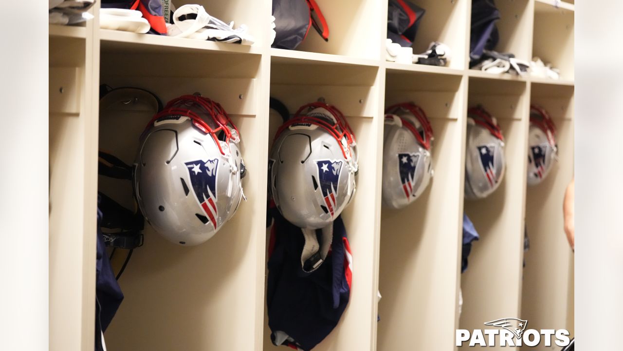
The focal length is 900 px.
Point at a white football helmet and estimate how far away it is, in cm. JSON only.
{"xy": [189, 170], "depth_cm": 178.7}
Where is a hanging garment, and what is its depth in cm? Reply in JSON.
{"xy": [307, 282], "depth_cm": 230.9}
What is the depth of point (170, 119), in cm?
185.2
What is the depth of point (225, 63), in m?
1.935
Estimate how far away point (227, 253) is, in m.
1.988
